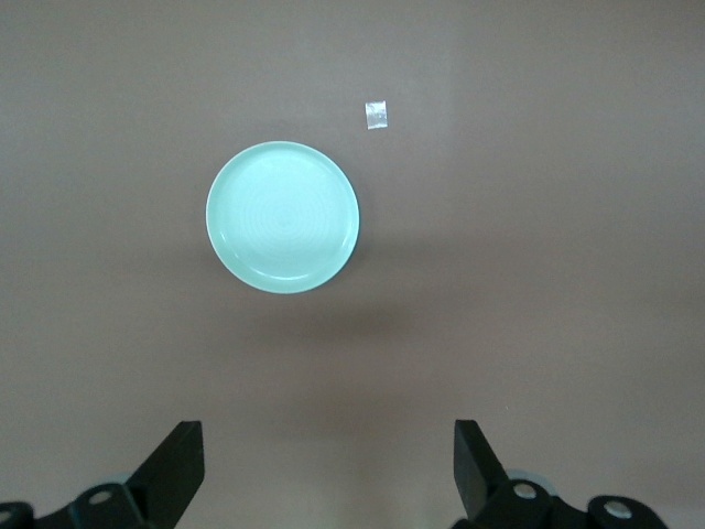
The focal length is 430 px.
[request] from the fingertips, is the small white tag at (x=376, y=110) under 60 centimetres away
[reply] yes
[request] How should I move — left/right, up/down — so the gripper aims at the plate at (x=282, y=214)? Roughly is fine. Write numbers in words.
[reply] left: eight centimetres and up: ten centimetres
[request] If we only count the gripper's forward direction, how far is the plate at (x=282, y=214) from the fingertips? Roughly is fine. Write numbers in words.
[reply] thirty-eight centimetres
